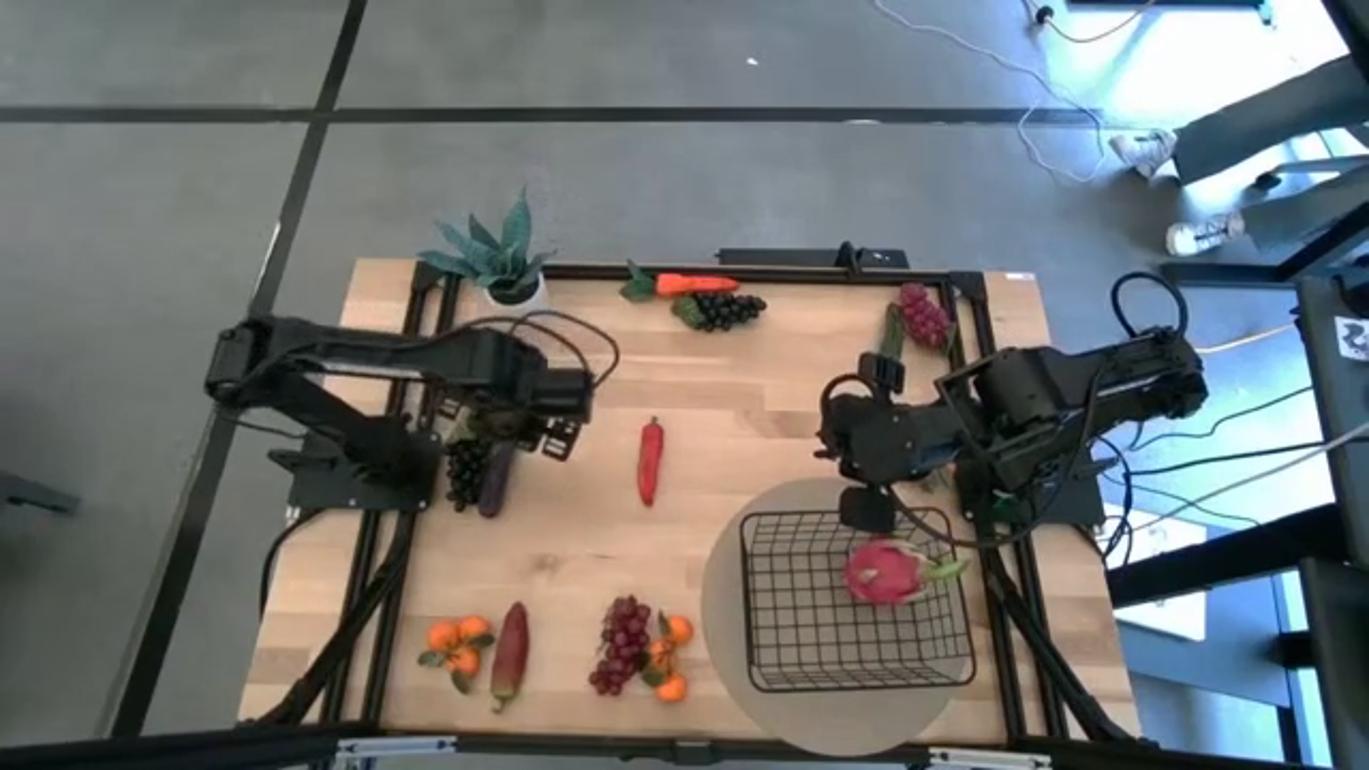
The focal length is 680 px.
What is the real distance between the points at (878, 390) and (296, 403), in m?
0.634
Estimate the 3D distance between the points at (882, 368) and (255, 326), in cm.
64.9
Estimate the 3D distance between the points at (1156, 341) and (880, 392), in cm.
24.8
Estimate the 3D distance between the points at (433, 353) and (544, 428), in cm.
20.8
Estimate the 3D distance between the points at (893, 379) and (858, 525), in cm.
15.7
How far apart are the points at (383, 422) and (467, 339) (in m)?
0.299
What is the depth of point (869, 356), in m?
0.706
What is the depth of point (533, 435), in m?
0.860
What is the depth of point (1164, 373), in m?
0.599
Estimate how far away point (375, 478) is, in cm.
93.2
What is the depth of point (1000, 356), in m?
0.569
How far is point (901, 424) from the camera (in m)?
0.553
